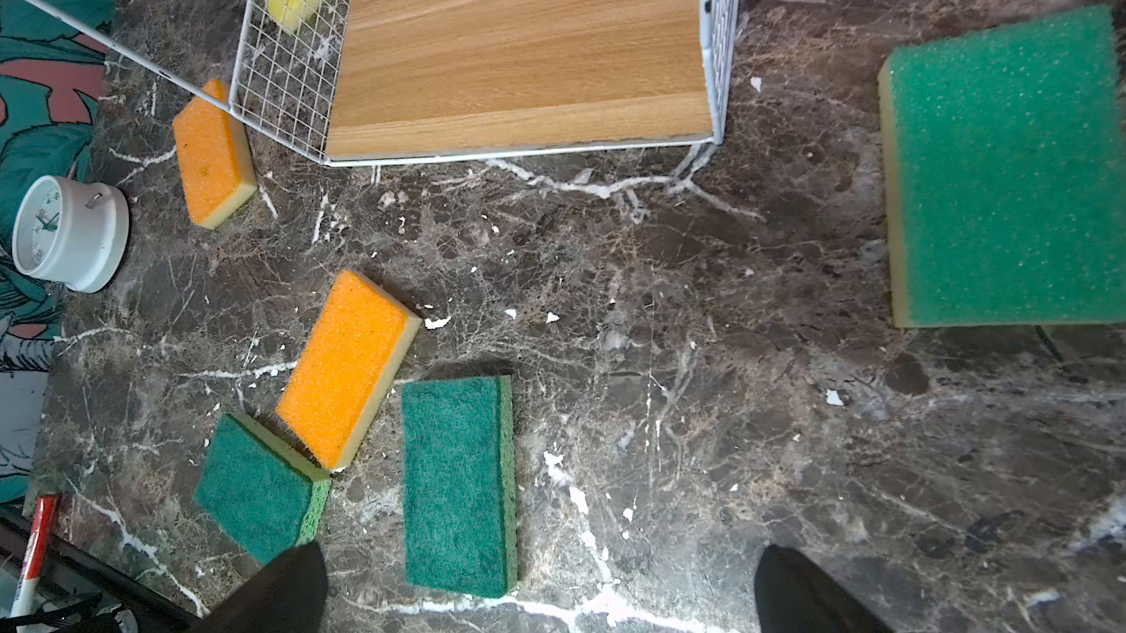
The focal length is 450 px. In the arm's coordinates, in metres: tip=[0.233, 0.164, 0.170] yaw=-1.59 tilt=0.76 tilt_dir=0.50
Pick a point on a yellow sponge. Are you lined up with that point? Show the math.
Yellow sponge: pixel (362, 337)
Spot straight below the gripper: (666, 468)
Offset right in the picture ≈ -0.199 m
Offset up in the picture ≈ 0.071 m
Picture right, in the arm's axes = (cos(yaw), sin(yaw)) = (cos(-1.59), sin(-1.59)) = (-0.019, -1.000)
Picture up, in the arm's axes = (-sin(yaw), cos(yaw)) = (1.000, -0.019)
Move = offset right · picture right + offset up · picture up = -0.199 · (-0.019, -1.000) + 0.071 · (1.000, -0.019) = (0.075, 0.198) m
Goal = tip + move = (0.233, 0.164) + (0.075, 0.198) = (0.308, 0.362) m
Length of the move = √(0.075² + 0.198²) = 0.212 m
Lined up (within 0.02 m)? 0.212 ≥ 0.02, so no
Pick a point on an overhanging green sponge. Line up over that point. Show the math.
Overhanging green sponge: pixel (264, 490)
Spot straight below the gripper: (666, 468)
Offset right in the picture ≈ -0.288 m
Offset up in the picture ≈ -0.032 m
Picture right, in the arm's axes = (cos(yaw), sin(yaw)) = (cos(-1.59), sin(-1.59)) = (-0.019, -1.000)
Picture up, in the arm's axes = (-sin(yaw), cos(yaw)) = (1.000, -0.019)
Move = offset right · picture right + offset up · picture up = -0.288 · (-0.019, -1.000) + (-0.032) · (1.000, -0.019) = (-0.027, 0.289) m
Goal = tip + move = (0.233, 0.164) + (-0.027, 0.289) = (0.206, 0.453) m
Length of the move = √((-0.027)² + 0.289²) = 0.290 m
Lined up to begin with (within 0.02 m)? 0.290 ≥ 0.02, so no
